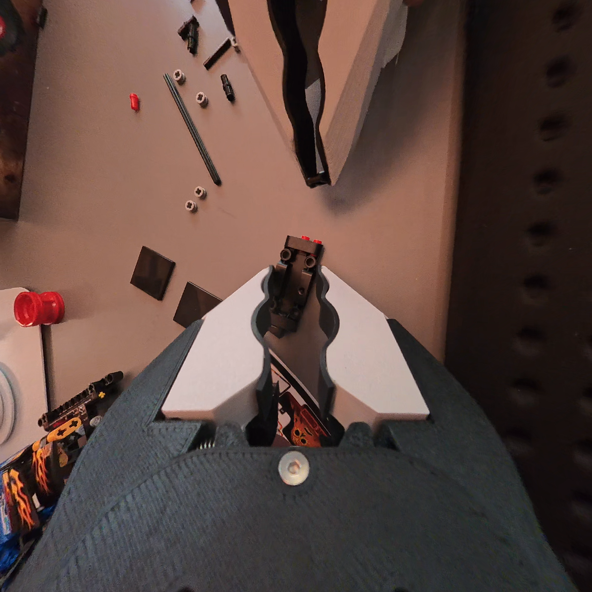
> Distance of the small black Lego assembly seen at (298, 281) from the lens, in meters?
0.154 m
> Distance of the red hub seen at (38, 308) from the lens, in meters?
0.208 m
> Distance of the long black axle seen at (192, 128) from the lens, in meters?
0.176 m
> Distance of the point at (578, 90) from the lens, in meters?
0.100 m
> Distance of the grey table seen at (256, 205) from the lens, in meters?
0.167 m
